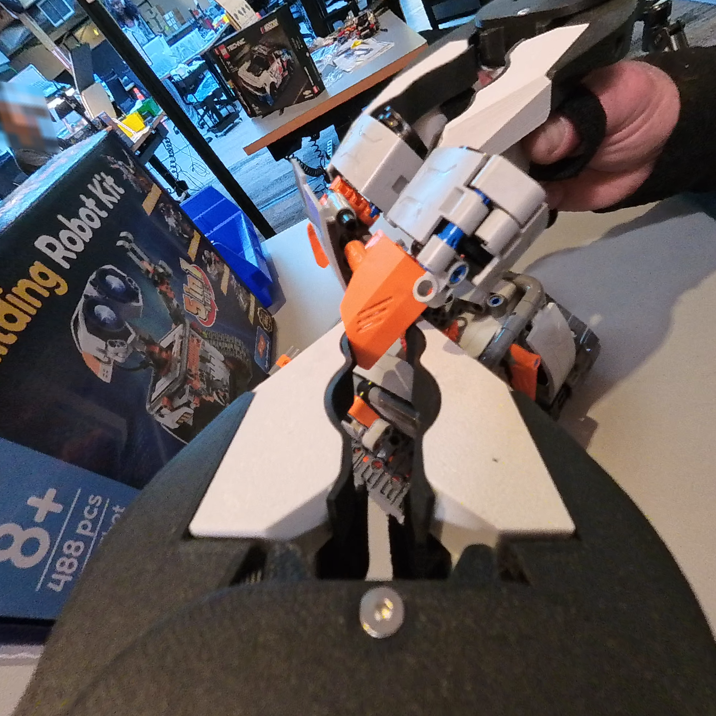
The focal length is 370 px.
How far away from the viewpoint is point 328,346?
4.44 inches

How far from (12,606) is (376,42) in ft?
6.339

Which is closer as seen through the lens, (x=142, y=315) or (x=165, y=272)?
(x=142, y=315)

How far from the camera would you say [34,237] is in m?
0.210

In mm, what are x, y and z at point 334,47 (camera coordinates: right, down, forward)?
(-86, -1293, 1537)

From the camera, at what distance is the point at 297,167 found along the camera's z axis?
0.504 ft

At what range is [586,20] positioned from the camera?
14.5cm

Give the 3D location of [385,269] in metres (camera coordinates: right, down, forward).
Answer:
(0.008, -0.025, 0.102)

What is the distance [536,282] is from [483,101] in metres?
0.075

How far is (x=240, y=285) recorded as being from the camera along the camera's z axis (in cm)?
40.5

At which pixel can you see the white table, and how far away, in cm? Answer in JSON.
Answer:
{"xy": [682, 464], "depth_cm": 18.6}

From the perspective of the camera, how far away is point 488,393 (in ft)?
0.298

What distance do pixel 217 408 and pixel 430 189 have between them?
248 mm

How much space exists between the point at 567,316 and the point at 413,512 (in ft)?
0.460

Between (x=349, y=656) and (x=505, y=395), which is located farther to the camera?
(x=505, y=395)

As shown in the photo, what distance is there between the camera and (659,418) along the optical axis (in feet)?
0.665

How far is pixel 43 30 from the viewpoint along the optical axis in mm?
5211

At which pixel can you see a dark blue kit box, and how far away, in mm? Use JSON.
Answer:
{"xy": [90, 321], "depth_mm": 221}

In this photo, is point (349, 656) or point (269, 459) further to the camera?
point (269, 459)
